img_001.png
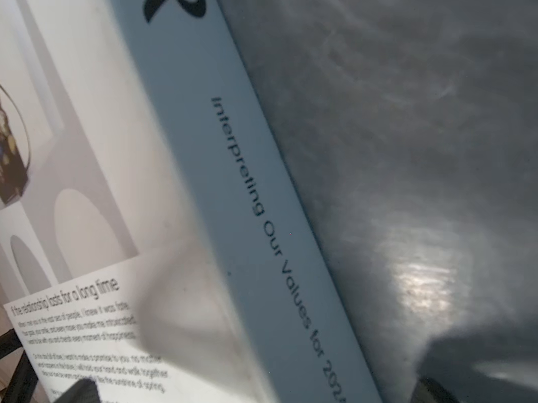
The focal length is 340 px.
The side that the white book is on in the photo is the left.
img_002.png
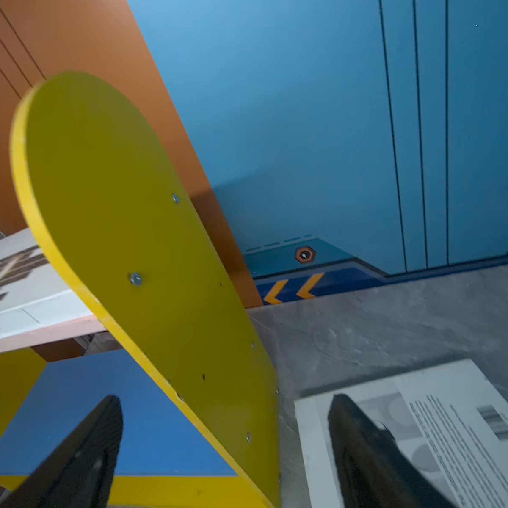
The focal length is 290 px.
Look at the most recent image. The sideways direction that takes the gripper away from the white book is right.
